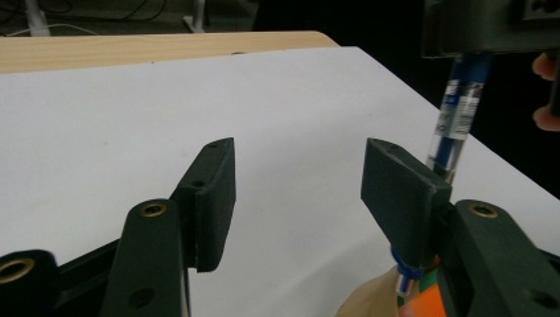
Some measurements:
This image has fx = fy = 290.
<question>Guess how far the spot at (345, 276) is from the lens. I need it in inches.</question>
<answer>Approximately 9 inches.</answer>
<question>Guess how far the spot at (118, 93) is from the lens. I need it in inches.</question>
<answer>Approximately 11 inches.</answer>
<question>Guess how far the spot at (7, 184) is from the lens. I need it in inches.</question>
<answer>Approximately 8 inches.</answer>
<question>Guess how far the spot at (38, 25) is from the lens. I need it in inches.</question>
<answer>Approximately 48 inches.</answer>
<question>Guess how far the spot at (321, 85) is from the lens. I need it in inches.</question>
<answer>Approximately 16 inches.</answer>
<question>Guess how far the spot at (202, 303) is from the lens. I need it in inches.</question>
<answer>Approximately 7 inches.</answer>
